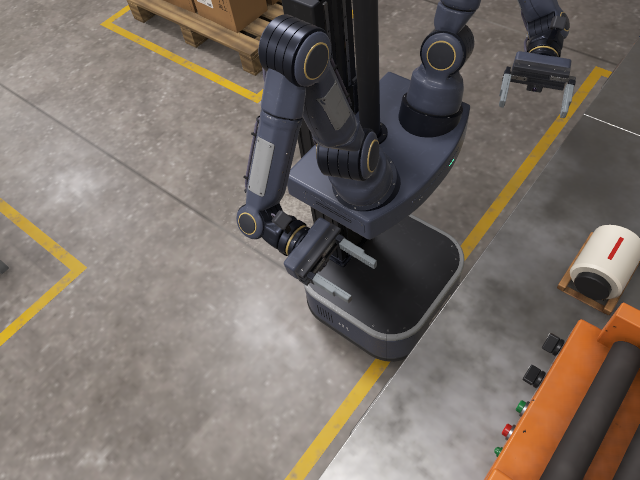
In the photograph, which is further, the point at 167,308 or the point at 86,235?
the point at 86,235

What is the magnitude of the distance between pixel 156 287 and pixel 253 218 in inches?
55.15

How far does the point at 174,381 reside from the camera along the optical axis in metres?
2.04

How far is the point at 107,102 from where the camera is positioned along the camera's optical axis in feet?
9.69

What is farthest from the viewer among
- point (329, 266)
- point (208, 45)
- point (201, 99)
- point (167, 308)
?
point (208, 45)

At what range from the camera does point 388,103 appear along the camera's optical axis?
4.909ft

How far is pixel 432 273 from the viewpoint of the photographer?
1891 millimetres

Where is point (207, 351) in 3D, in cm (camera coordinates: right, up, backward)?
(-42.2, -41.8, -208.9)

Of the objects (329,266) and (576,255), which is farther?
(329,266)

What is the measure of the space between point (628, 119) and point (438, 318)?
741mm

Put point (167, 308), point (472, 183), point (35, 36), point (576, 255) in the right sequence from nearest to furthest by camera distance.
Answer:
point (576, 255), point (167, 308), point (472, 183), point (35, 36)

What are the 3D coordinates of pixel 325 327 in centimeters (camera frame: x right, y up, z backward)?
(2.1, -32.9, -209.5)

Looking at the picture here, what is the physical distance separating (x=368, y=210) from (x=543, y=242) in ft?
1.28

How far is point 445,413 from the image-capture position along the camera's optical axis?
1030 millimetres

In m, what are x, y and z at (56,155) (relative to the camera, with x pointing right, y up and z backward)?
(-1.310, 0.420, -2.767)

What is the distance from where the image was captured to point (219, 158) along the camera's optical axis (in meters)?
2.64

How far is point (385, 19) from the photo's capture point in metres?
3.11

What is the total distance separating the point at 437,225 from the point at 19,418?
1.75m

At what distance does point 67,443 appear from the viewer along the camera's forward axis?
1.95 metres

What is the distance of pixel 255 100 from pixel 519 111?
4.236 ft

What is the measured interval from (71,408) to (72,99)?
1.74 metres

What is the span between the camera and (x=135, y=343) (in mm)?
2139

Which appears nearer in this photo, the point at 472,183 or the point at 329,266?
the point at 329,266
